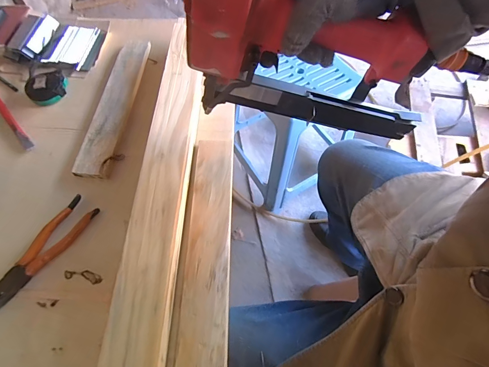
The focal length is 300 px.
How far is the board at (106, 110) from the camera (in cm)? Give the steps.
Edge pixels: (140, 41), (87, 177)
Real size ≈ 28.8 cm
Size in the image = sqrt((140 - 87)^2 + (177 - 41)^2) = 146 px
Distance = focal length * real size / size in the image = 300 * 28.8 / 146 = 59.2 cm
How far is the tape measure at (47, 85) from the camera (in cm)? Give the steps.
Edge pixels: (24, 88), (66, 88)
Real size ≈ 8.4 cm
Size in the image = 66 - 24 = 42 px
Distance = focal length * real size / size in the image = 300 * 8.4 / 42 = 60.0 cm
